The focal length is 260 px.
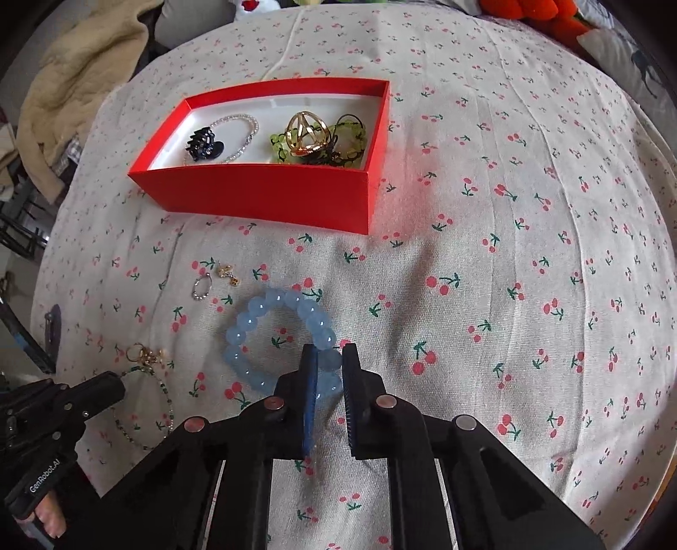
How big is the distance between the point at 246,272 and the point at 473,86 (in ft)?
0.96

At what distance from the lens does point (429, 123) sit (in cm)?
17.6

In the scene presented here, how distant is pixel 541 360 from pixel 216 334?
19.9 cm

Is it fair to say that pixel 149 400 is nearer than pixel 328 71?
Yes

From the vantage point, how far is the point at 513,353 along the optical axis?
0.378 ft

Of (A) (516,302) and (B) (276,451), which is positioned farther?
(A) (516,302)

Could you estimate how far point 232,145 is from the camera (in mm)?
156

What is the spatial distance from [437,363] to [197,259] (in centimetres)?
16.8

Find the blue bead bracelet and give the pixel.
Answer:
(271, 334)

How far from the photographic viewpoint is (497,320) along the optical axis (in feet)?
0.40

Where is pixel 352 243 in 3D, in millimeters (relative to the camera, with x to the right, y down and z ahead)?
(13, -26, 154)

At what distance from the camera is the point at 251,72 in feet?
0.80

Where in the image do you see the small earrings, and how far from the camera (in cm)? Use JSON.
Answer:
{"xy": [229, 273], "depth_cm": 16.1}

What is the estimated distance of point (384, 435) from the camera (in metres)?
0.07

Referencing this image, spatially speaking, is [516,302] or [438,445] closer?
[438,445]

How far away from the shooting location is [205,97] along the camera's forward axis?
162 millimetres

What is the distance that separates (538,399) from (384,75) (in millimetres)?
297

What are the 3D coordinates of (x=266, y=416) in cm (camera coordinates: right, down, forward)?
(-1.9, 3.9, 6.9)

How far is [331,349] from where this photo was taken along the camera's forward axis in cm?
13.3
